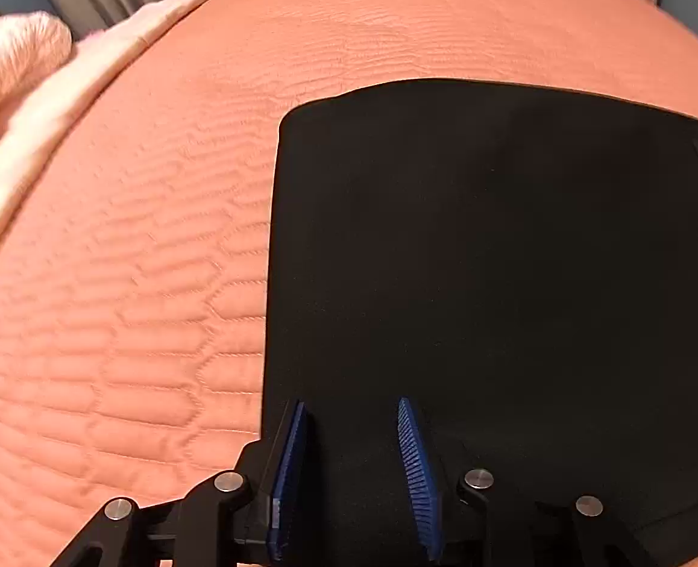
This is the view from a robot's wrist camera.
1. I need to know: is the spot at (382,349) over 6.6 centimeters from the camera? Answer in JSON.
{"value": true}
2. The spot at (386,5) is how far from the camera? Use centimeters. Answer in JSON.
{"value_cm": 37.6}
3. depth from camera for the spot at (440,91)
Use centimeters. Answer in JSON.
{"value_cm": 20.9}
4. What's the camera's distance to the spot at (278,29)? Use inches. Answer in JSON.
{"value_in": 15.2}
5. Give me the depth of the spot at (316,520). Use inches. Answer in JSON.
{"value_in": 3.9}
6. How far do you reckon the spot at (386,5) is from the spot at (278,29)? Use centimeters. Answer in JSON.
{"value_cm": 13.9}
